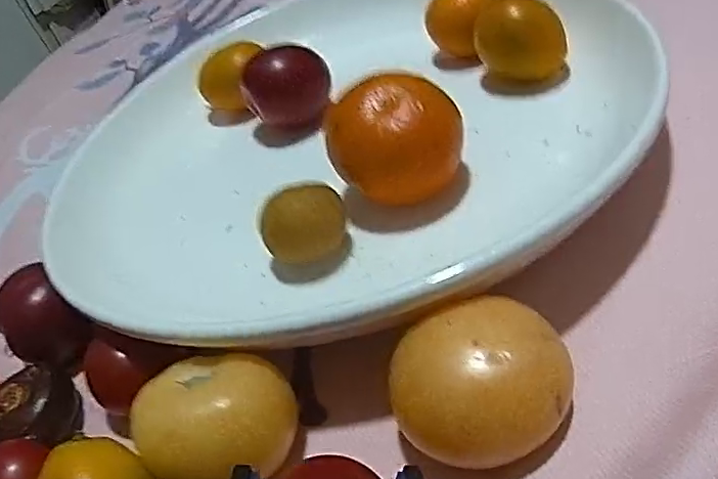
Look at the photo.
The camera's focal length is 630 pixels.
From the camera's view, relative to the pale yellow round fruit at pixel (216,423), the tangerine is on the right.
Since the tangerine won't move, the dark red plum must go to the right in the image to meet it.
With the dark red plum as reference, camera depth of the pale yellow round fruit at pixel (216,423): closer.
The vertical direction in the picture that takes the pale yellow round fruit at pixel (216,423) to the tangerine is up.
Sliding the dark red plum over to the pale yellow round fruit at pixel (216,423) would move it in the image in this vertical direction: down.
